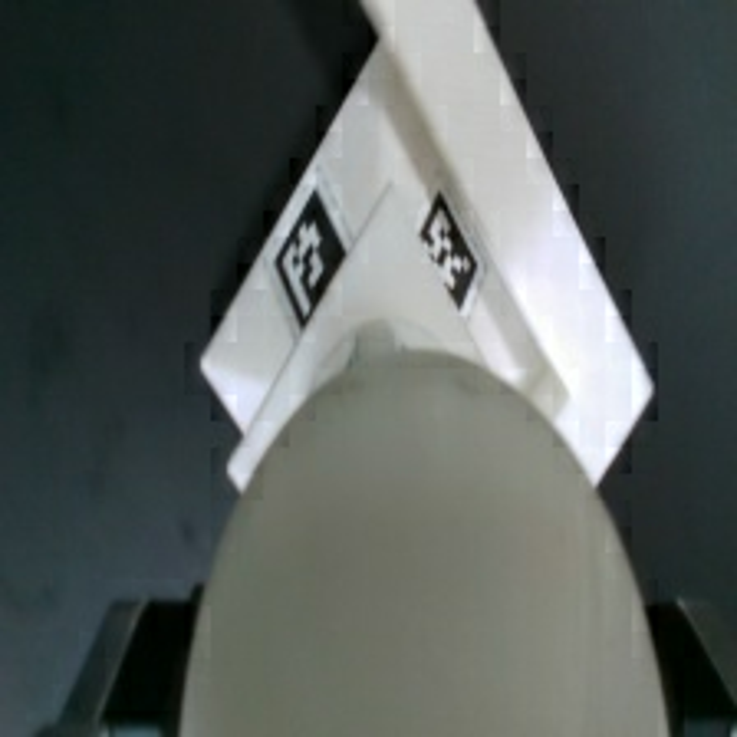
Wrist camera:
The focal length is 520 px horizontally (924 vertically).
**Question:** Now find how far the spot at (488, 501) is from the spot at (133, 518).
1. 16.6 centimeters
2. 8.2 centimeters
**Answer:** 1

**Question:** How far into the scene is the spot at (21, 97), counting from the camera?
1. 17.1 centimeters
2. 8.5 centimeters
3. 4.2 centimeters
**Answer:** 1

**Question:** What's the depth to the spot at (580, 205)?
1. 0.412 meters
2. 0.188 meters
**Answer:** 2

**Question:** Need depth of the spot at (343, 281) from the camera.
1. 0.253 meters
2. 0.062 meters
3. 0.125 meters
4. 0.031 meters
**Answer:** 3

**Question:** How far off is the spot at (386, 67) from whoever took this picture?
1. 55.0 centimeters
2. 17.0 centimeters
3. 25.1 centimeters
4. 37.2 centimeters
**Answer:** 2

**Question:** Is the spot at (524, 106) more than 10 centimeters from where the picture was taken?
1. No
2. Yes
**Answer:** 2

